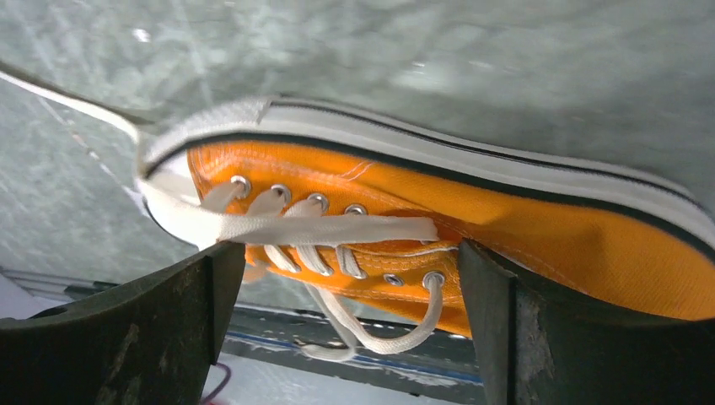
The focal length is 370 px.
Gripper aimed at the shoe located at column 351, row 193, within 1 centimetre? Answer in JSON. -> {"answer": false}
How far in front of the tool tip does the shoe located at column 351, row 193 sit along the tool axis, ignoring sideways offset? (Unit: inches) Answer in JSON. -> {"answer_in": 0.3}
